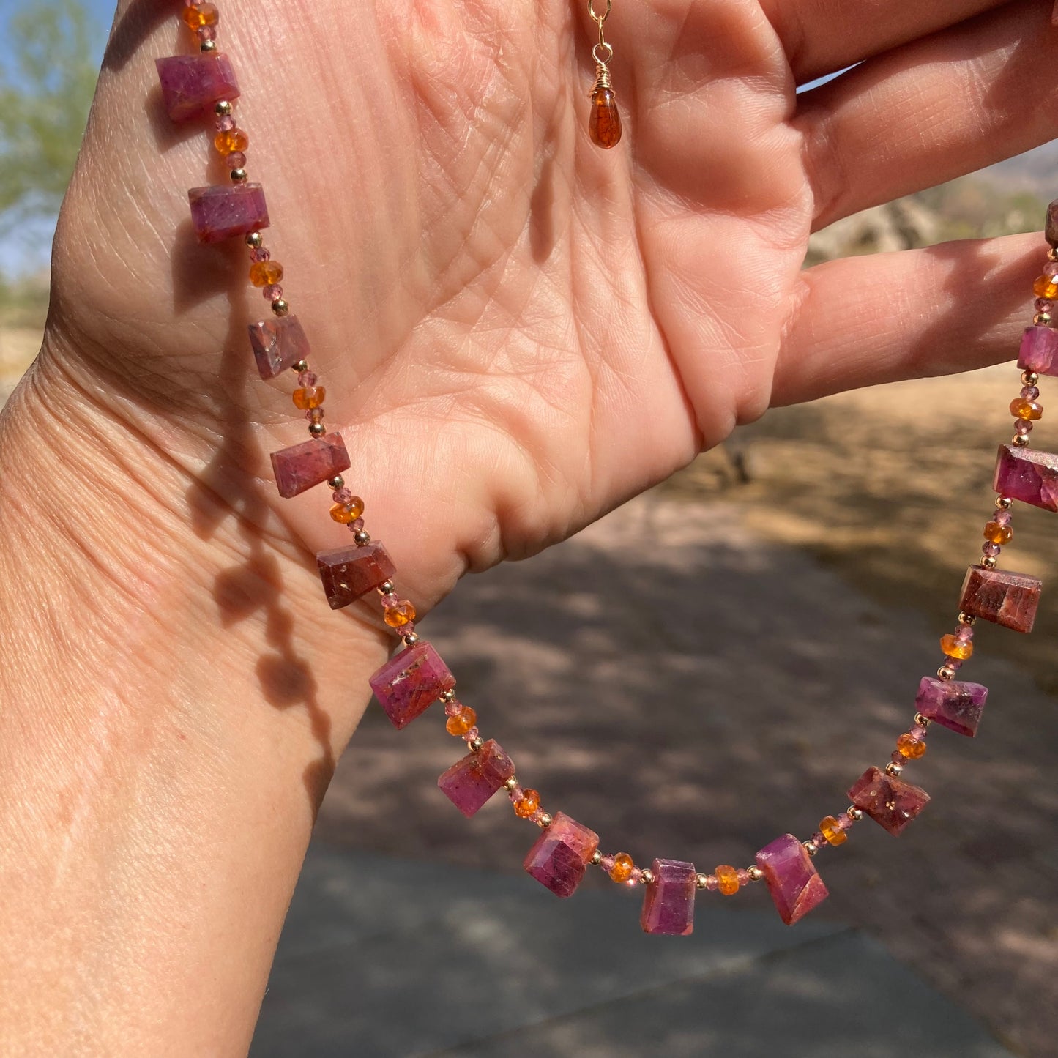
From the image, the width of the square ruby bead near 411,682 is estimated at 9 millimeters.
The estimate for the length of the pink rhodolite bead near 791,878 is 12 millimeters.
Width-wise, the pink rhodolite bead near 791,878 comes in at 7 millimeters.
